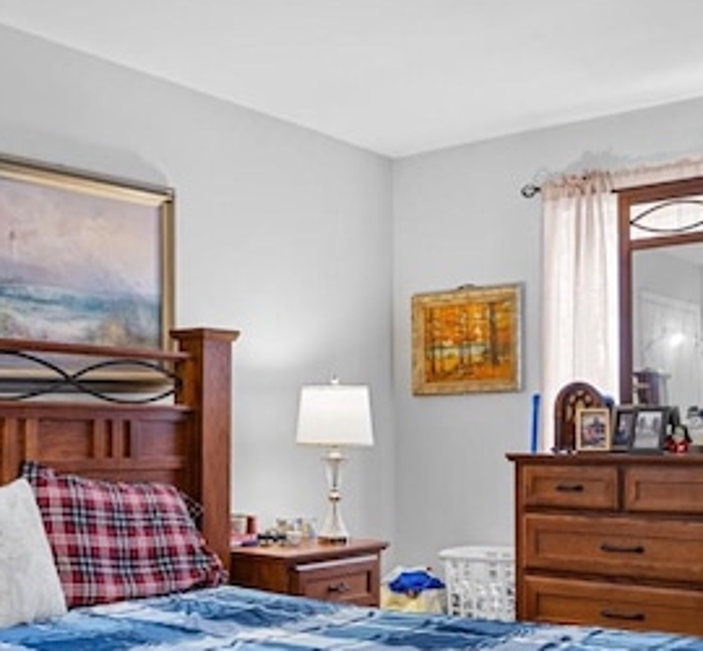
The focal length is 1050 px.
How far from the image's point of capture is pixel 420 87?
4.38 metres

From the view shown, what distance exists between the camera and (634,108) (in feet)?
14.8

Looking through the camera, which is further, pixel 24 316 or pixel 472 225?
pixel 472 225

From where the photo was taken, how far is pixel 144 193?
4.21 m

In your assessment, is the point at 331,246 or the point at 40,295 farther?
the point at 331,246

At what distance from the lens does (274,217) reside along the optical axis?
4779 mm

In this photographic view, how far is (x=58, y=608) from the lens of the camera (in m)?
2.97

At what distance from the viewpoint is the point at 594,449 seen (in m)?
3.98

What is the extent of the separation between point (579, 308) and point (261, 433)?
1492 mm

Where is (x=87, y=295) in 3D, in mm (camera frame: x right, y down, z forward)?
(-944, -95, 4000)

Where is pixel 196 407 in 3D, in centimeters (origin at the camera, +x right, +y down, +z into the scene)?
(-57, 31, 400)

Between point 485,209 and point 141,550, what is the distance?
2.45 m

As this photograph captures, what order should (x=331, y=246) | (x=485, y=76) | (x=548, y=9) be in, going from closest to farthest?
(x=548, y=9) → (x=485, y=76) → (x=331, y=246)

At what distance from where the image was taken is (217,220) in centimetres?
454

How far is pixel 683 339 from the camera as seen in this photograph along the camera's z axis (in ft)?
13.9

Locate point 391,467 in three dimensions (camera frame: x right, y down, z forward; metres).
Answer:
(0.21, 0.71, 5.22)

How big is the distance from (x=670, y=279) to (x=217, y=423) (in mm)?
1954

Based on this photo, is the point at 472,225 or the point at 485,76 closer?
the point at 485,76

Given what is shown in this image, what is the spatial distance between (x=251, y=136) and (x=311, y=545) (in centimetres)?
181

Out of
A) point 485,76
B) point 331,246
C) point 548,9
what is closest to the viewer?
point 548,9

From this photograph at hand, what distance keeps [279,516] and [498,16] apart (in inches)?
89.2

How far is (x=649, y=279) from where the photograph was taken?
14.5ft

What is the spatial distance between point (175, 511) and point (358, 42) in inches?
70.3
